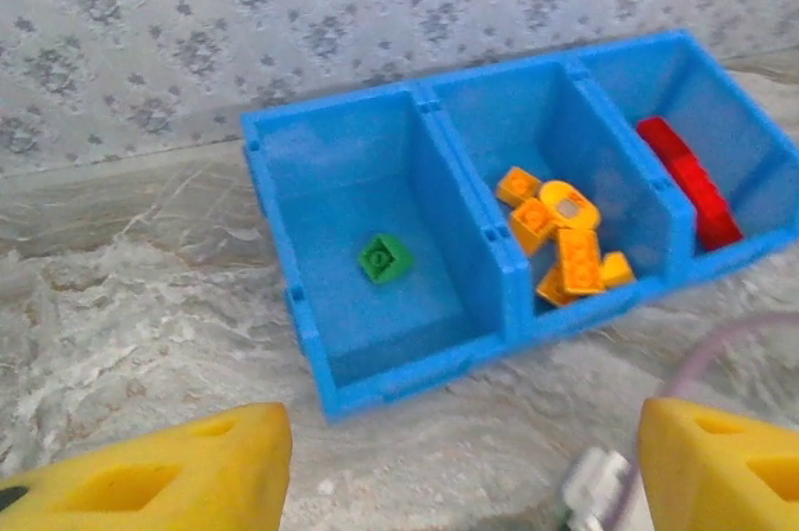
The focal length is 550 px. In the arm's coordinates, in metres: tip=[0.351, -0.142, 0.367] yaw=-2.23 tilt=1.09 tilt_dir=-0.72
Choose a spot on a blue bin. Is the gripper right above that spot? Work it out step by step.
Blue bin: pixel (406, 371)
Where the gripper would land: below the image
Offset right in the image ≈ -0.005 m
Offset up in the image ≈ 0.124 m
Image right, in the arm's axes = (cos(yaw), sin(yaw)) = (cos(-2.23), sin(-2.23)) = (-0.612, -0.790)
Image up, in the arm's axes = (-sin(yaw), cos(yaw)) = (0.790, -0.612)
Move = offset right · image right + offset up · image up = -0.005 · (-0.612, -0.790) + 0.124 · (0.790, -0.612) = (0.101, -0.072) m
New position = tip + move = (0.351, -0.142) + (0.101, -0.072) = (0.452, -0.214) m
Distance to move = √(0.101² + (-0.072)²) = 0.124 m
Lined up (within 0.02 m)? 0.124 ≥ 0.02, so no
